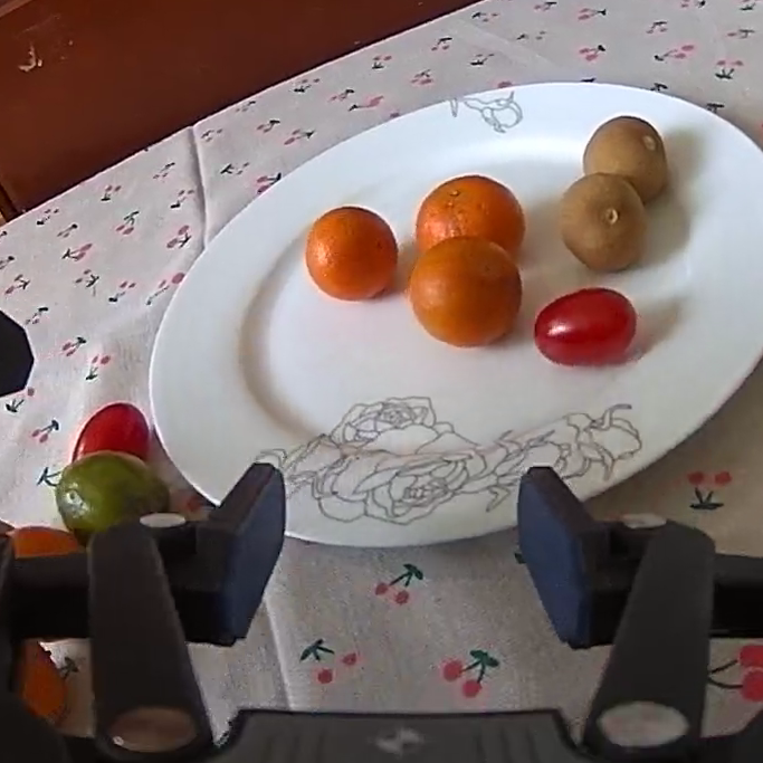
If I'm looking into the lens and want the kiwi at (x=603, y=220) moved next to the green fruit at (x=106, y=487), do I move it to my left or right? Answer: right
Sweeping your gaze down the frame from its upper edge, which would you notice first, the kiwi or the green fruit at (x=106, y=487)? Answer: the kiwi
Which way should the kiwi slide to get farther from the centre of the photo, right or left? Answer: right
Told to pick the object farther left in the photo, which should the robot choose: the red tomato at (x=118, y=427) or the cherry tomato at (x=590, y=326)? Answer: the red tomato
